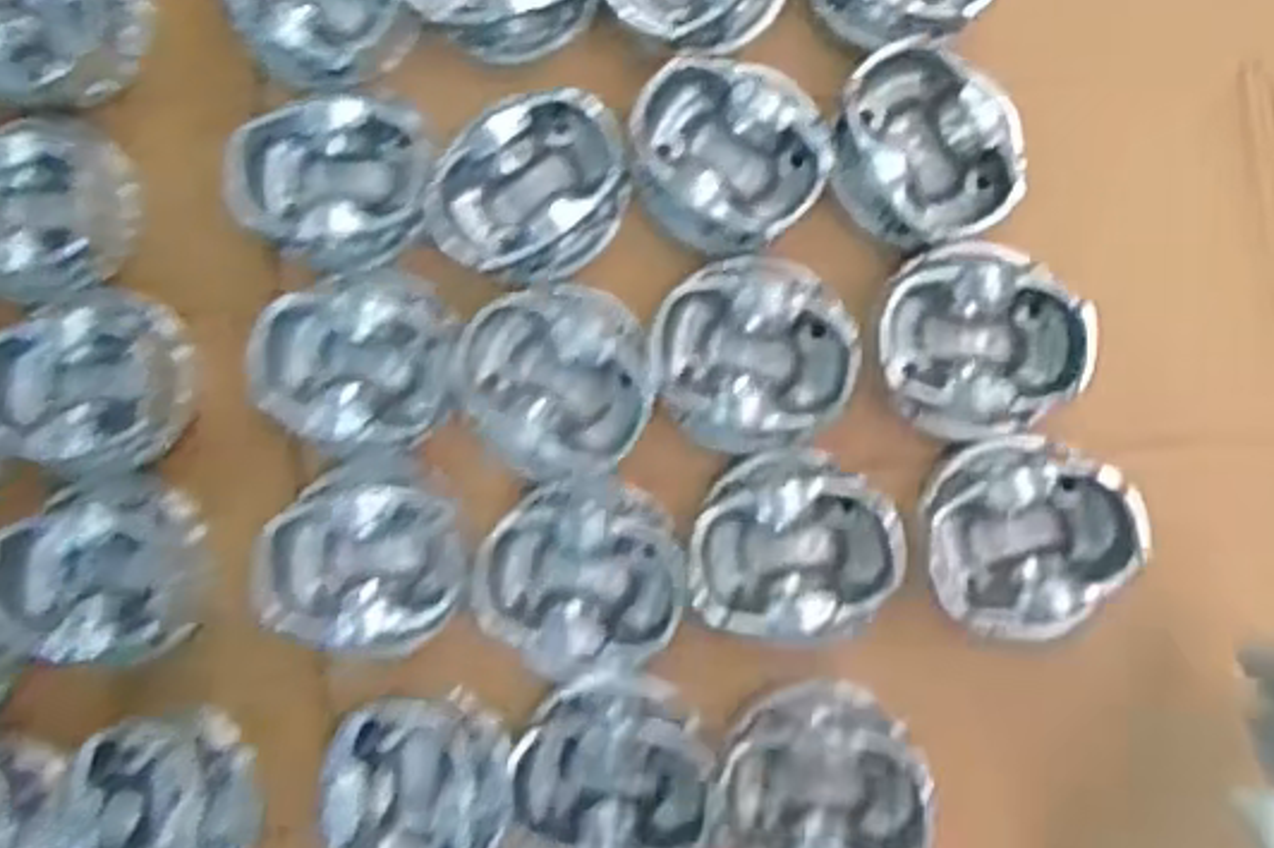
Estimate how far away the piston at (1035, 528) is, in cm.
55.5
